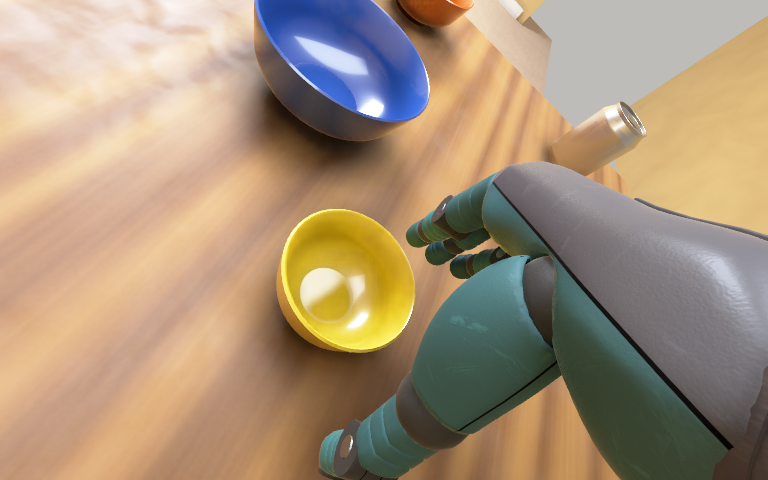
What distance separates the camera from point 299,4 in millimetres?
265

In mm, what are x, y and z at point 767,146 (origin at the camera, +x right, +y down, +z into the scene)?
(2390, -583, 2271)

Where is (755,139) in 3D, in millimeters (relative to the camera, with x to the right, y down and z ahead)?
(2416, -654, 2370)

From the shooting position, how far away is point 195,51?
23.8 centimetres

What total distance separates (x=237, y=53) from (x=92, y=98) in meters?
0.10

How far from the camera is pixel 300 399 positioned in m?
0.18

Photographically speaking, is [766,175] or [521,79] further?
[766,175]

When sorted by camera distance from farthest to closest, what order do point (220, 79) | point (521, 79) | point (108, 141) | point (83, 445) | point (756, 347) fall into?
point (521, 79) → point (220, 79) → point (108, 141) → point (83, 445) → point (756, 347)

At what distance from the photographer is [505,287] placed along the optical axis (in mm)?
80

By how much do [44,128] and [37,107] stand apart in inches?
0.48

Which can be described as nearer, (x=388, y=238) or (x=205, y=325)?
(x=205, y=325)

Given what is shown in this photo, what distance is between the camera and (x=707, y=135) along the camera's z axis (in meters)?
2.72

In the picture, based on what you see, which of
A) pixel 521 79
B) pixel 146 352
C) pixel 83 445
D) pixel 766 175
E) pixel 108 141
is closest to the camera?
pixel 83 445

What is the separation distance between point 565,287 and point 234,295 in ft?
0.54

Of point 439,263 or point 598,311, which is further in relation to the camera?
point 439,263

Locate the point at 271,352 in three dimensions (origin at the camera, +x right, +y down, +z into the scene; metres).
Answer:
(-0.057, 0.057, 0.186)

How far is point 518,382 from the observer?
0.08 metres

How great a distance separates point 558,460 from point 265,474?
21.2cm

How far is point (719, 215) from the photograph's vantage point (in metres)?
2.24

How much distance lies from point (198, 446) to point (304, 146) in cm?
18.5

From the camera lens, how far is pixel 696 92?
10.214ft

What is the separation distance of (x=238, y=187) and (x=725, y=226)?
21.1 cm

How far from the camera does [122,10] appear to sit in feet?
0.72
